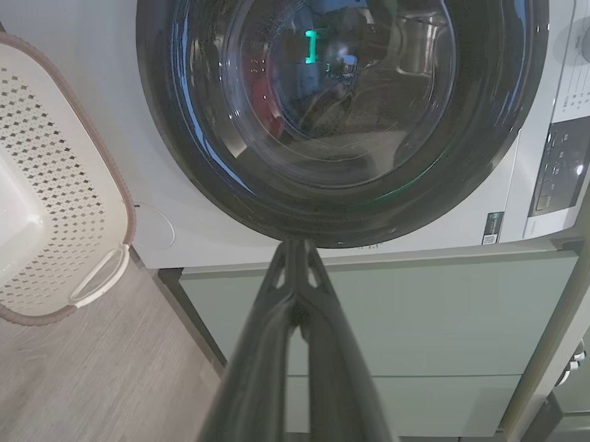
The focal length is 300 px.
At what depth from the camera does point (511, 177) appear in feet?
1.39

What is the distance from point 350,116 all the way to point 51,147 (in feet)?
1.38

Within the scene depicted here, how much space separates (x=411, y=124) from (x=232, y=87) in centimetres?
25.3

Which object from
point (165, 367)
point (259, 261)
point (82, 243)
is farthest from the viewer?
point (165, 367)

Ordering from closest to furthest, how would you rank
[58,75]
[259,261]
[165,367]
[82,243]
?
[58,75] → [82,243] → [259,261] → [165,367]

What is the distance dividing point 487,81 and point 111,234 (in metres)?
0.55

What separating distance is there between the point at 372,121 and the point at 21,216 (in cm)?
52.4

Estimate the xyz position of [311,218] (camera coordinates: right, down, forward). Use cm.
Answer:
(2.6, -0.4, 47.3)

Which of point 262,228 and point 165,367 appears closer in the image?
point 262,228

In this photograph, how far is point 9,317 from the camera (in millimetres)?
303

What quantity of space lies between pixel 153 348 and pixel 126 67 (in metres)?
0.59

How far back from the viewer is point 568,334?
55.0cm

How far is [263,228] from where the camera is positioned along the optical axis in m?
0.49

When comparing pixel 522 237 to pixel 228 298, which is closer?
pixel 522 237

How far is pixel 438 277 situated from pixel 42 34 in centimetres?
72.2

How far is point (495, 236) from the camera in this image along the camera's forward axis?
1.593 ft

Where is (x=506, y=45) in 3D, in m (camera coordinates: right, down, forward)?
(0.236, -0.196, 0.315)

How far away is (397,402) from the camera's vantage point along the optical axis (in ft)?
2.70

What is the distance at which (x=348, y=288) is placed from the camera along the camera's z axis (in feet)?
1.94

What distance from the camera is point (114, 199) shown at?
0.46 metres

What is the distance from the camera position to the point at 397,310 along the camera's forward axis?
60.7 centimetres

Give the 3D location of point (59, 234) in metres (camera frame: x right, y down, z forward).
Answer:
(-0.363, 0.021, 0.468)

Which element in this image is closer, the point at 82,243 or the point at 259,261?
the point at 82,243
